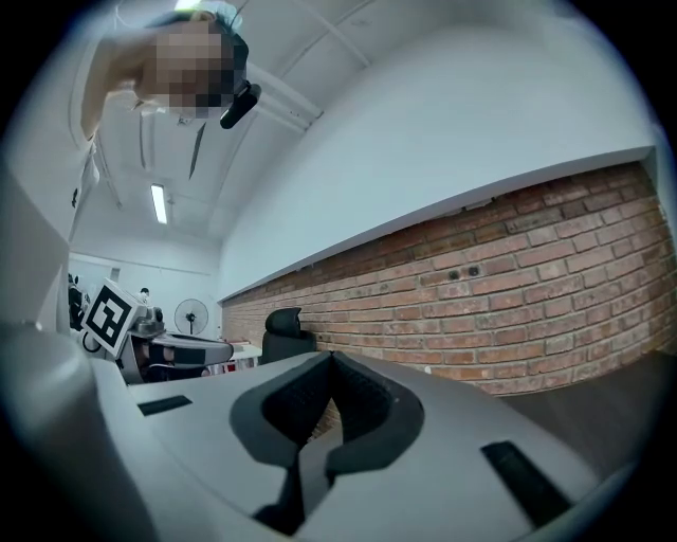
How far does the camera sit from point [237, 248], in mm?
2128 millimetres
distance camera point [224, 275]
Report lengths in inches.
104.0 inches
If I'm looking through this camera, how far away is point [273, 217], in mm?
1319 millimetres
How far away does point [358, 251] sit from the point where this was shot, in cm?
81.7 centimetres
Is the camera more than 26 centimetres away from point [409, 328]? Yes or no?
Yes
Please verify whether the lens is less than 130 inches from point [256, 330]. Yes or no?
Yes
